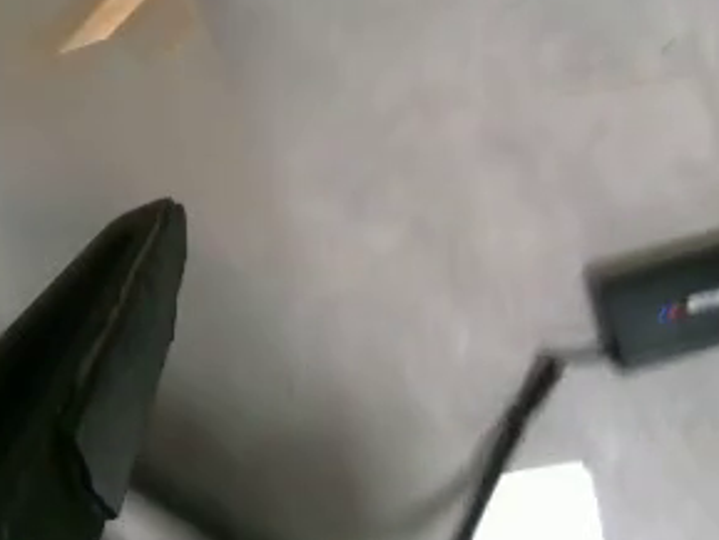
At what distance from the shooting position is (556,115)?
0.808 m

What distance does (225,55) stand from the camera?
82.4 cm

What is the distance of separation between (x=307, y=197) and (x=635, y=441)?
0.400m

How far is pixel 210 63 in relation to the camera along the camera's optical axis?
2.706ft

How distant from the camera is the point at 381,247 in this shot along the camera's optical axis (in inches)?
31.77

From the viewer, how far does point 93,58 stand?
2.727ft

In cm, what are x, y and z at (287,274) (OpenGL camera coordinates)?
(-6.8, -0.4, -81.0)

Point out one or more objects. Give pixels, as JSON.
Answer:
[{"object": "cable", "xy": [496, 466]}]

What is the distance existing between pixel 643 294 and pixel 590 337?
72 millimetres

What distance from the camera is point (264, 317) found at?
809 millimetres

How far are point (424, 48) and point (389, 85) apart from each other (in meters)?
0.053

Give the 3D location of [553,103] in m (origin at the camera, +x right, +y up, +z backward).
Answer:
(0.198, 0.170, -0.810)

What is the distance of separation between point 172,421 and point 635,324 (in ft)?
1.473

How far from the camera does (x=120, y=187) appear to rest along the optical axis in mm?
822

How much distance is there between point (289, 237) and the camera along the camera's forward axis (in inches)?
31.98
